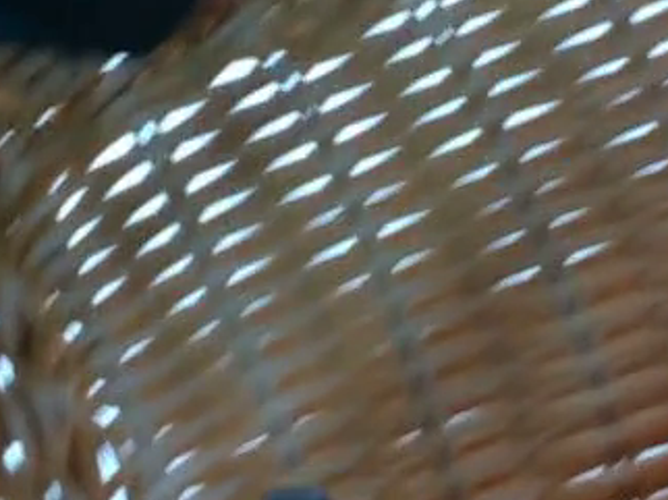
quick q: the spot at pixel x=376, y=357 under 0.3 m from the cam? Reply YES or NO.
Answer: YES
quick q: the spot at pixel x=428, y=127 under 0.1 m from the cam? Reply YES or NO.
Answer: NO
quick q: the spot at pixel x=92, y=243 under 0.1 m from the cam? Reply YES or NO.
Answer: NO
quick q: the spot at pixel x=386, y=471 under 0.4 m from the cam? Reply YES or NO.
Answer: YES
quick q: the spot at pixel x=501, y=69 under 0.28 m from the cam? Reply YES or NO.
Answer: YES
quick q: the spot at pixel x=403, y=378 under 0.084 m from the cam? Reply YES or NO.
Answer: NO
